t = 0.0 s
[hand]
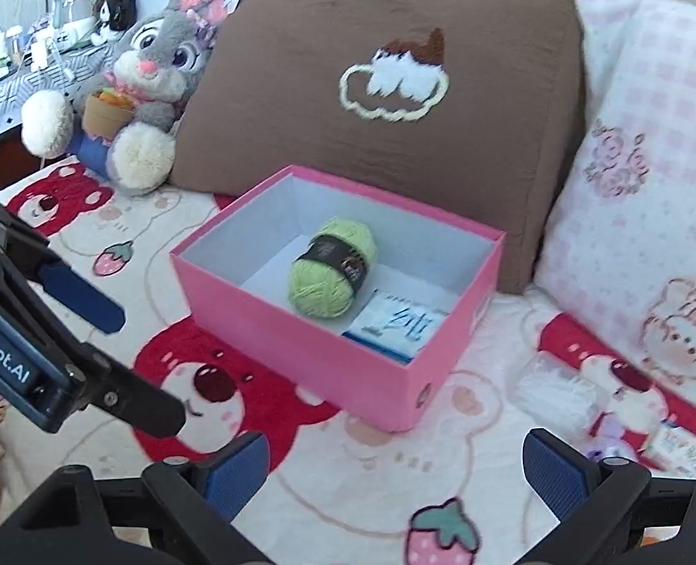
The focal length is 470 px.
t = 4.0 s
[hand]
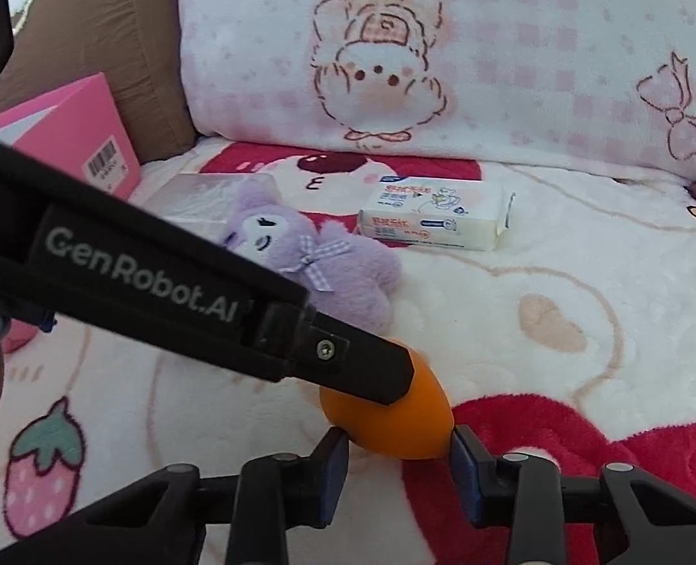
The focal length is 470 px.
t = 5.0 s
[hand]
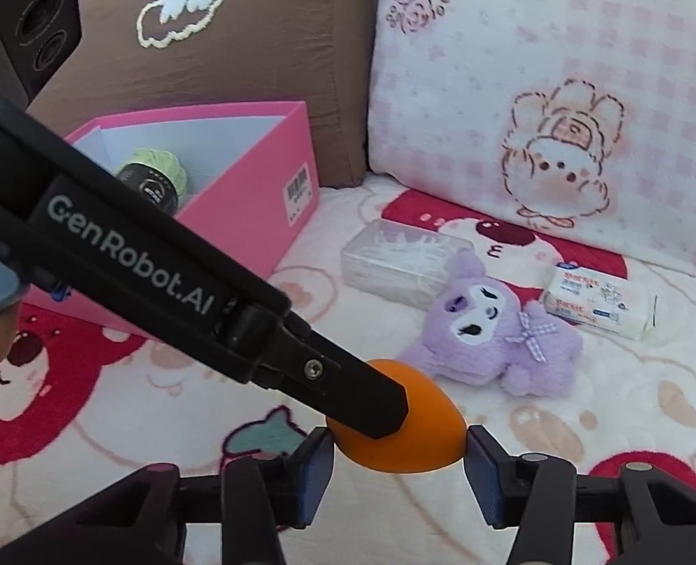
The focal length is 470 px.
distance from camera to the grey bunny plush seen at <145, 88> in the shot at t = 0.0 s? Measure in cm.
74.8

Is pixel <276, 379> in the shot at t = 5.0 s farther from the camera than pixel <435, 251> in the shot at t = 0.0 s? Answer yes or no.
no

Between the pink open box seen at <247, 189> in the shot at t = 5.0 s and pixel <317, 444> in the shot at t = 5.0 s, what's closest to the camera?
pixel <317, 444> in the shot at t = 5.0 s

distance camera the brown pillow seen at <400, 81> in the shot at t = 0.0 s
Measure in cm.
51.9

